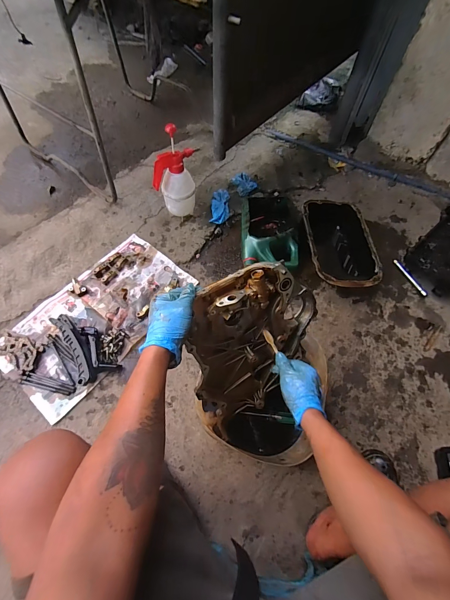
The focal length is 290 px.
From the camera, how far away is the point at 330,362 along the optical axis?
828 mm

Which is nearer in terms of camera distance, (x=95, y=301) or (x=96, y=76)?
(x=95, y=301)

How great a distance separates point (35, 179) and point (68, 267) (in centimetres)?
48.8

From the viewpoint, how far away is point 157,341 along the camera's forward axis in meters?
0.403

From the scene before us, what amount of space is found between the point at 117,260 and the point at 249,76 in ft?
2.542

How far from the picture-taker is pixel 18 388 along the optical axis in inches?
31.39

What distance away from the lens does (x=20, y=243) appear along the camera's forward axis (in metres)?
1.002

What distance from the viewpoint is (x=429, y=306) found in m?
0.917

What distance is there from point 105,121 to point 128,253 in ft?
2.673

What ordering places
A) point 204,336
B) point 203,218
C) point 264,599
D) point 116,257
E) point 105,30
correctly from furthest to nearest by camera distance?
point 105,30 > point 203,218 > point 116,257 > point 204,336 > point 264,599

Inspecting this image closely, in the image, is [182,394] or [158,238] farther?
[158,238]

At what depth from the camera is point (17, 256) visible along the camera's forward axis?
0.975 metres

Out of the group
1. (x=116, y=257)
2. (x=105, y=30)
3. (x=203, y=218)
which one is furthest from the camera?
(x=105, y=30)

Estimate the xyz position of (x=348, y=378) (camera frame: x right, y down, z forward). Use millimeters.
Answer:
(349, 222, 813)

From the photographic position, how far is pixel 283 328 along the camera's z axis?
1.938 feet

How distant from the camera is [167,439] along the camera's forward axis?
725 mm

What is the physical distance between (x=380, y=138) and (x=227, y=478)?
4.407 feet

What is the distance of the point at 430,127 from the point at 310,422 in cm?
119.3

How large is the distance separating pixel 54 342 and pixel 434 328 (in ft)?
3.737

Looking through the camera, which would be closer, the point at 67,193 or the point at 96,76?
the point at 67,193

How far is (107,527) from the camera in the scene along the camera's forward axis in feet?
0.820

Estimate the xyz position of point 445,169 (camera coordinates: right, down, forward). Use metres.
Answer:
(0.849, -0.502, 1.110)

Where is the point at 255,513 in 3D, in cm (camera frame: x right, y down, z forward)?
(7.0, 48.8, 65.6)
